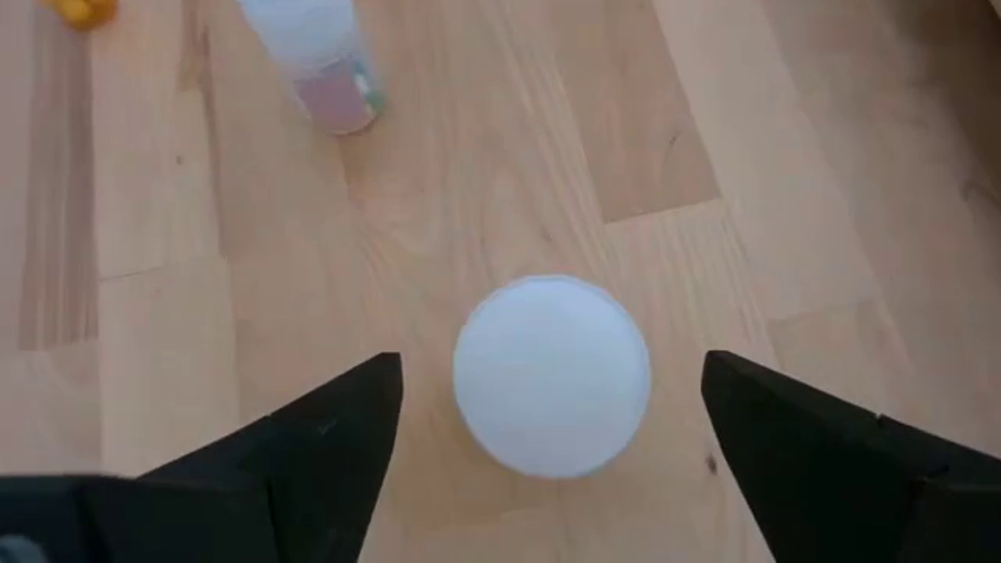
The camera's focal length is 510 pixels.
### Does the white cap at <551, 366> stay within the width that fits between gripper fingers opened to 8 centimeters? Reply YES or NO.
YES

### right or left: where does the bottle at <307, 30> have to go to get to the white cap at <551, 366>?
Right

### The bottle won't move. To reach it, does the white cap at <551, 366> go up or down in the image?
Up

